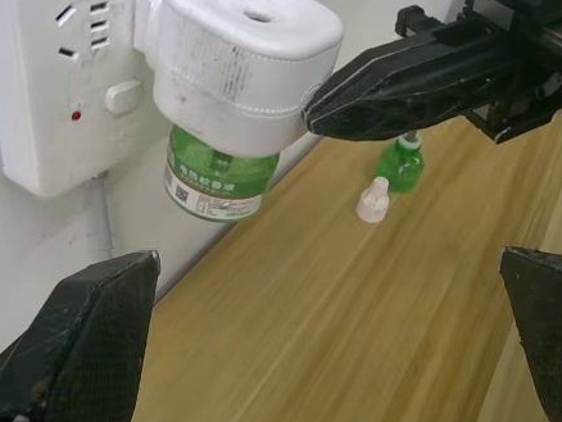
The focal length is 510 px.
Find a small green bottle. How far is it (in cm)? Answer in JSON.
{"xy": [217, 186], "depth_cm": 17.8}
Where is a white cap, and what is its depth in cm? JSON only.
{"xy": [374, 202], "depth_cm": 43.6}
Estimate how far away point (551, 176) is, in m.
0.54
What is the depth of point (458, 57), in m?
0.16
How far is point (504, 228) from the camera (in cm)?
47.3
